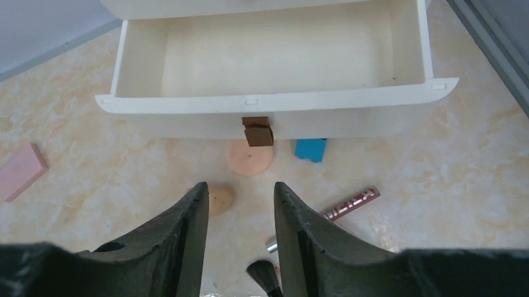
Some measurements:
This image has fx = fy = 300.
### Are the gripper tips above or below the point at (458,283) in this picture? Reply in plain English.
In the picture, the gripper tips are above the point at (458,283).

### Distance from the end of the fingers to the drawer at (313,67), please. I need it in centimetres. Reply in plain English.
The drawer at (313,67) sits 17.4 centimetres from the gripper's fingertips.

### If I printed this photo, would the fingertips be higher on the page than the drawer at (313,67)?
No.

